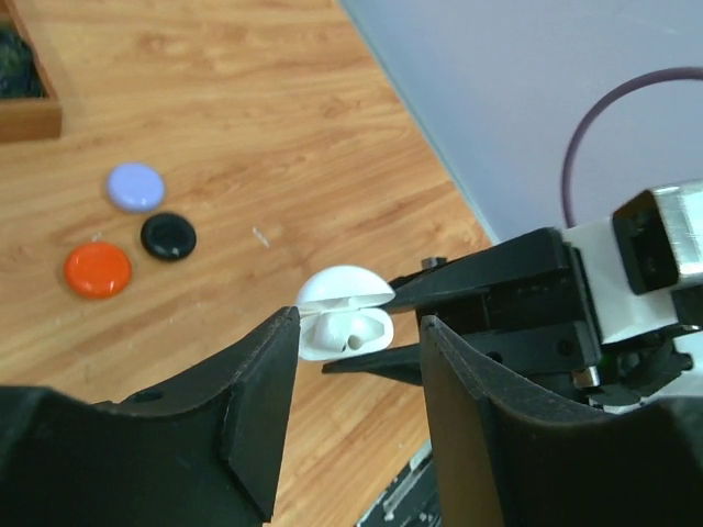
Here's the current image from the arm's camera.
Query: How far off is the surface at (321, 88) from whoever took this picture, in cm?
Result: Approx. 62.0 cm.
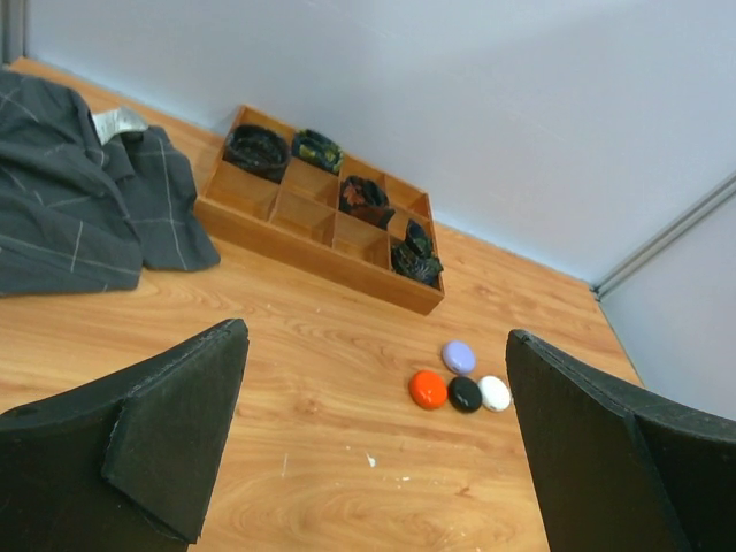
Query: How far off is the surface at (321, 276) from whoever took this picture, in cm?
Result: Approx. 60.0 cm.
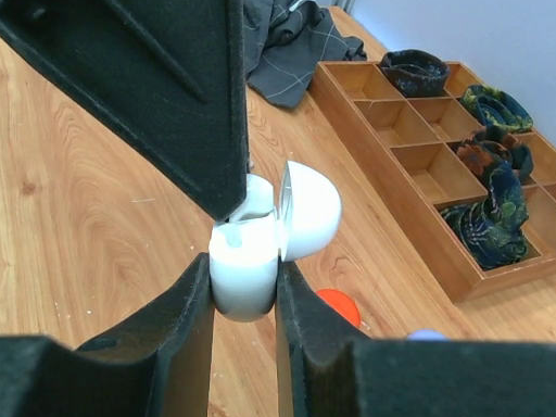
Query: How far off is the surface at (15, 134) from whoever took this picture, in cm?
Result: Approx. 42.2 cm.
